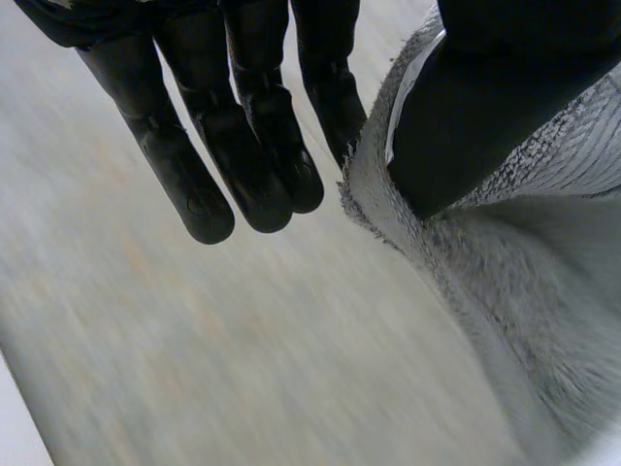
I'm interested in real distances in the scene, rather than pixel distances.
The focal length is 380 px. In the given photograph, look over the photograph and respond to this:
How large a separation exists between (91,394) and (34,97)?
49.9 centimetres

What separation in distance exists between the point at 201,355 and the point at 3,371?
27.3cm

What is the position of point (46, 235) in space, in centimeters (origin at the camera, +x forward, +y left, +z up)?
(58.5, 41.2, 0.1)

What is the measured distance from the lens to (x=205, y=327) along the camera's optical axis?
1.810 feet

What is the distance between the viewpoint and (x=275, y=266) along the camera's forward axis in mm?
572

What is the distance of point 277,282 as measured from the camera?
0.57 metres

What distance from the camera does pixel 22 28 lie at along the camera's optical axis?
672mm

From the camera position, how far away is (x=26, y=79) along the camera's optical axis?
2.125ft

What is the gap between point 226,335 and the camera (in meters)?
0.55

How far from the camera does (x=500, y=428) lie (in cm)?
51.6

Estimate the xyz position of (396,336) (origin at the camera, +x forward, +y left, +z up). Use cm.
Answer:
(54.6, -12.2, -14.4)

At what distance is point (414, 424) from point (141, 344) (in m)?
0.40

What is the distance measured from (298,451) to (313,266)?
0.835ft

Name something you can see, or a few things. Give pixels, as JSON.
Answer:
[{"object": "towel", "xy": [524, 292]}]

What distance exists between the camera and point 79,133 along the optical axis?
0.62m
